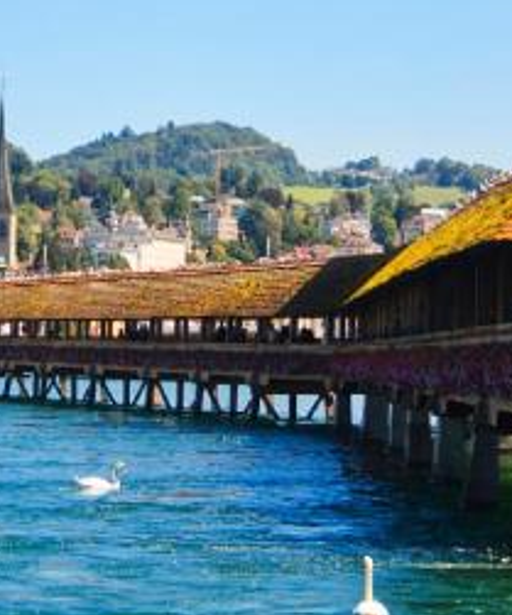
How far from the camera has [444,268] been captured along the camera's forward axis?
39938 mm

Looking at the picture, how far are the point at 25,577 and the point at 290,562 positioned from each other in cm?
396

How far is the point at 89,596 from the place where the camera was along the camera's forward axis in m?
27.2

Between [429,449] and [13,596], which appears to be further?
[429,449]

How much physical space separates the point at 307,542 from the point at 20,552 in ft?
14.9

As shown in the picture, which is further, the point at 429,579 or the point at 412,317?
the point at 412,317

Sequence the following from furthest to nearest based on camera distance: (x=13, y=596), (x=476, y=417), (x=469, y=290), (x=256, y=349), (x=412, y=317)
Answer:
(x=256, y=349), (x=412, y=317), (x=469, y=290), (x=476, y=417), (x=13, y=596)

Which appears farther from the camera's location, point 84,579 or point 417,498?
point 417,498

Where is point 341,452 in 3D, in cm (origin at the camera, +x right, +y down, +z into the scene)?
(247, 417, 6225)

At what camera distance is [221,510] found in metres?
40.1

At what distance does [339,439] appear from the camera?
230ft

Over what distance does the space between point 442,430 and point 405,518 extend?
8011 mm

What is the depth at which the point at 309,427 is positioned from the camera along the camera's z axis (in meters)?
80.7

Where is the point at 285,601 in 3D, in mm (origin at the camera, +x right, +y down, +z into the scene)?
(353, 3621, 26610)

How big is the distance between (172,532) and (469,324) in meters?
7.56

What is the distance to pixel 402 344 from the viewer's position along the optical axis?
46395 mm

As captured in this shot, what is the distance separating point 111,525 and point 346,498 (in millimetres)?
7524

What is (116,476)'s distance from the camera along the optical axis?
44571 millimetres

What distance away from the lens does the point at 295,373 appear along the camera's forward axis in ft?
253

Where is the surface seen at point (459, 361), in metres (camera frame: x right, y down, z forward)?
(3.24, 0.85, 34.35)

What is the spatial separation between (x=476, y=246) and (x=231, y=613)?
21.2ft

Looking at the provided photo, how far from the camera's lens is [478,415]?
34.5 metres

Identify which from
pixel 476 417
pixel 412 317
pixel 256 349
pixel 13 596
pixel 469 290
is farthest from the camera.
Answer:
pixel 256 349
